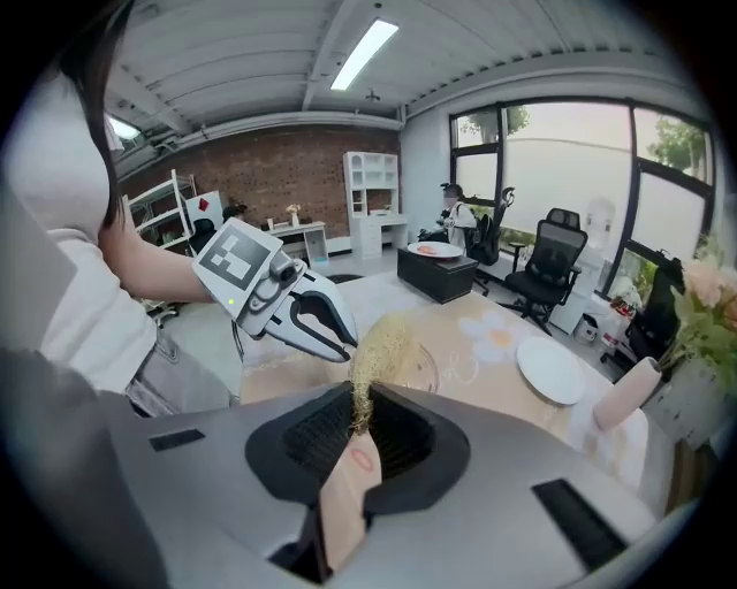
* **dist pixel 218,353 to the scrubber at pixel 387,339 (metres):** 1.86
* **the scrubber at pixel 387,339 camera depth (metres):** 0.12
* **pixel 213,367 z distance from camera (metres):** 1.15
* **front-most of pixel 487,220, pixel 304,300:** pixel 304,300
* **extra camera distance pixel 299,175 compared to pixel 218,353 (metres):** 1.22
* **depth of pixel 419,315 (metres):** 0.38
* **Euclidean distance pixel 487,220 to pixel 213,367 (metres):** 3.11
